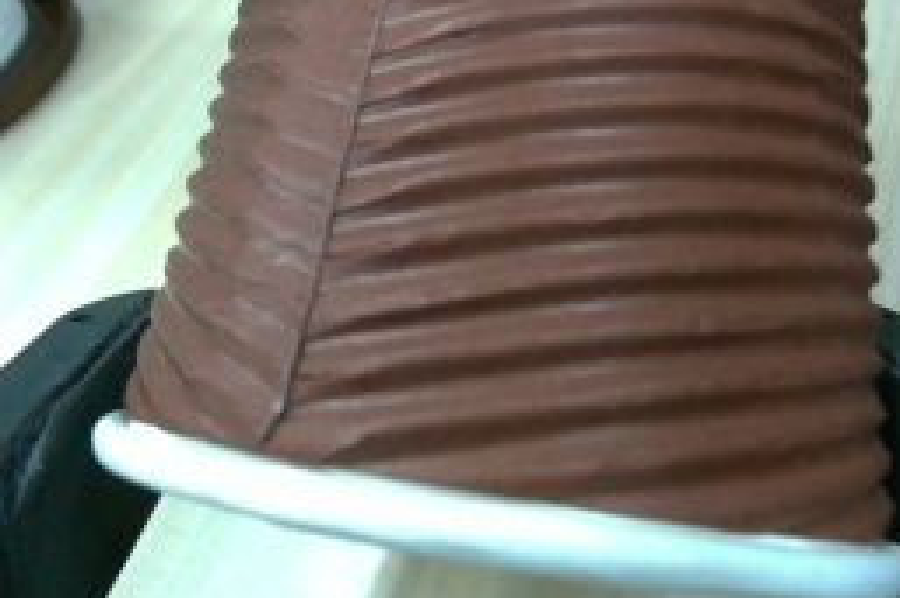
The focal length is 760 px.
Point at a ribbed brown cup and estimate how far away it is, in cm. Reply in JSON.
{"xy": [516, 292], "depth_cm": 5.6}
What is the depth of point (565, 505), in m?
0.05
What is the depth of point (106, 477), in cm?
7.9
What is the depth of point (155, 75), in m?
0.26
